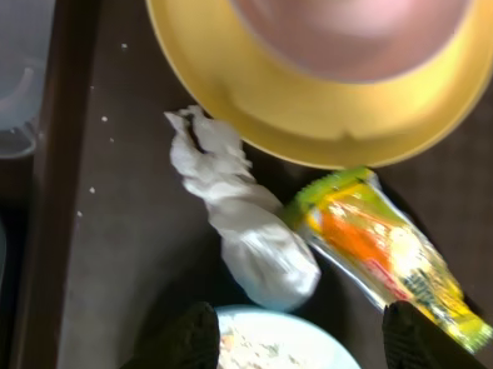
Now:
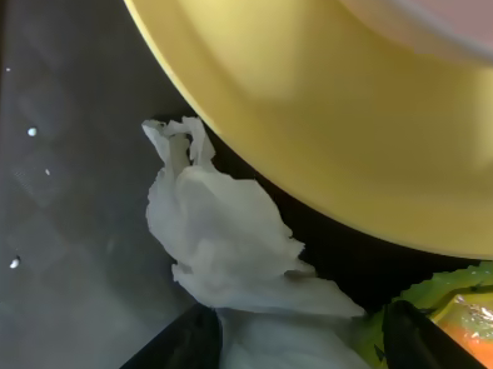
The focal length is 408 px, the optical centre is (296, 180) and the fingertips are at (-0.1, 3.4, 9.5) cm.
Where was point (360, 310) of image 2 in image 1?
[280, 203]
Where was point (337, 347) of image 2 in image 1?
[271, 215]
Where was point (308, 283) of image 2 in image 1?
[253, 184]
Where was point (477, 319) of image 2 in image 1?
[340, 210]
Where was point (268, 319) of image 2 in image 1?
[232, 195]
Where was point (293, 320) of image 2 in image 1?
[247, 200]
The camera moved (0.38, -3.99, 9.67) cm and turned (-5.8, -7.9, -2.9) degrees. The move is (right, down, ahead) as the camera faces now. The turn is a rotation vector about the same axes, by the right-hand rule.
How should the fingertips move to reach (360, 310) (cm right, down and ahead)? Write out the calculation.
Match in image 1: (280, 203)
Lens distortion: small
Without the rotation = (280, 203) rotated by (5.8, 7.9, 2.9) degrees = (336, 162)
Disparity in y = 162 - 310 = -148 px
Pixels from centre = 162 - 180 = -18 px
Depth = (focal length * move down - pixels from centre * move ahead) / disparity = (408 * (-3.99) - (-18) * 9.67) / (-148) = (-1627.92 - (-174.06)) / (-148) = -1453.86 / (-148) = 9.8 cm
Right of the camera = (x - centre x) * depth / focal length = (360 - 296) * 9.8 / 408 = 1.5 cm
Down from the camera = (y - centre y) * depth / focal length = (310 - 180) * 9.8 / 408 = 3.1 cm
From the fingertips = (right, down, depth) - fingertips = (1.5, 3.1, 9.8) - (-0.1, 3.4, 9.5) = (1.6, -0.3, 0.3) cm
Would closing now pinch that exact spot? yes
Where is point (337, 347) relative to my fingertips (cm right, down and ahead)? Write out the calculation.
Match in image 1: (271, 215)
Lens distortion: small
Without the rotation = (271, 215) rotated by (5.8, 7.9, 2.9) degrees = (327, 174)
Disparity in y = 174 - 347 = -173 px
Pixels from centre = 174 - 180 = -6 px
Depth = (focal length * move down - pixels from centre * move ahead) / disparity = (408 * (-3.99) - (-6) * 9.67) / (-173) = (-1627.92 - (-58.02)) / (-173) = -1569.9 / (-173) = 9.1 cm
Right of the camera = (x - centre x) * depth / focal length = (337 - 296) * 9.1 / 408 = 0.9 cm
Down from the camera = (y - centre y) * depth / focal length = (347 - 180) * 9.1 / 408 = 3.7 cm
From the fingertips = (right, down, depth) - fingertips = (0.9, 3.7, 9.1) - (-0.1, 3.4, 9.5) = (1.0, 0.3, -0.4) cm
Would closing now pinch that exact spot? yes
